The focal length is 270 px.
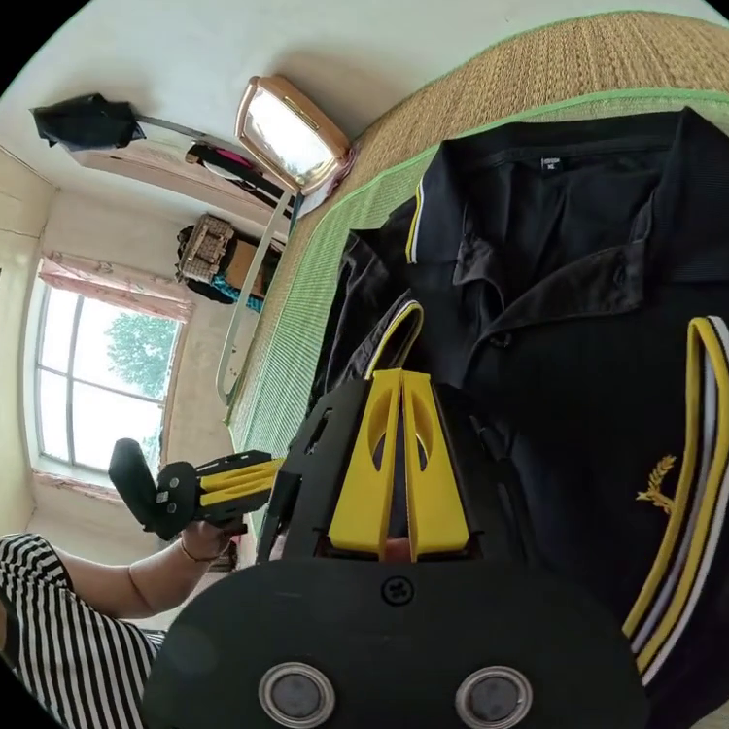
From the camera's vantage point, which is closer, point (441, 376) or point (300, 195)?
point (441, 376)

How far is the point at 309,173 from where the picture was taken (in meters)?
0.991

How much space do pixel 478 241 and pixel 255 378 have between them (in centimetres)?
95.4

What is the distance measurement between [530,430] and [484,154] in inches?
12.78

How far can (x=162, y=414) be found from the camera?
347.1 centimetres

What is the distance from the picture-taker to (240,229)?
2.651m

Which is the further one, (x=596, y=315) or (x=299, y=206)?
(x=299, y=206)

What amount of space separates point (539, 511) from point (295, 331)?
2.266ft

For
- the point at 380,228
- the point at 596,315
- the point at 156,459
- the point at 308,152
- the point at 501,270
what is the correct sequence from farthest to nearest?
the point at 156,459 > the point at 308,152 > the point at 380,228 > the point at 501,270 > the point at 596,315

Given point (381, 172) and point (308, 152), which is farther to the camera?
point (308, 152)

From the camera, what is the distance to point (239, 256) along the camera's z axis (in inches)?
107.85

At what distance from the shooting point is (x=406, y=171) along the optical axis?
0.444 meters

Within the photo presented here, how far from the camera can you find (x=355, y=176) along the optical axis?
2.305ft

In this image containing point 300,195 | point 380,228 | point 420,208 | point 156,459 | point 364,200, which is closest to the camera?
point 420,208

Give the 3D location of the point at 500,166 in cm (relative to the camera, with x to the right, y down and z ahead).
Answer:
(15.1, -23.5, 24.5)

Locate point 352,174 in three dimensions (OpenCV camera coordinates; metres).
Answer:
(-0.050, -0.586, 0.732)

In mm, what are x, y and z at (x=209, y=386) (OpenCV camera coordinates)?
(-2266, 291, 3640)

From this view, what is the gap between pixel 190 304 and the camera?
3.230m

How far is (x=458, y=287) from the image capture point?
0.274 m

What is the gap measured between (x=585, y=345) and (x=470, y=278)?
0.125 metres

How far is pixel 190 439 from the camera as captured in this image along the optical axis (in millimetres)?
3645

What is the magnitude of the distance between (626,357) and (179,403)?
14.686ft

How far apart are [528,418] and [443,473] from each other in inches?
5.44
